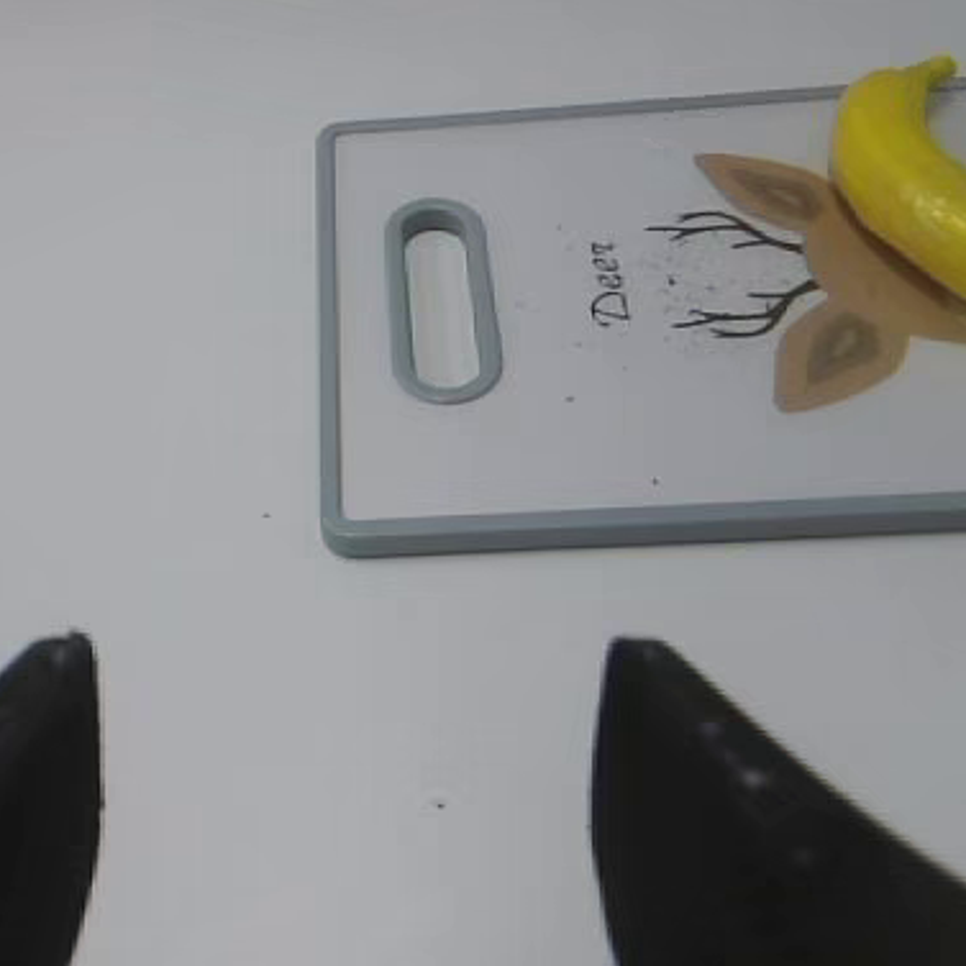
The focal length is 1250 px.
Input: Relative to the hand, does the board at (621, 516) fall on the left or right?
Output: right
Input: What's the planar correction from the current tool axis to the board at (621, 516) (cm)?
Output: right 9, down 11
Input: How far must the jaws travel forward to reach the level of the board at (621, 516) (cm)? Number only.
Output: 27
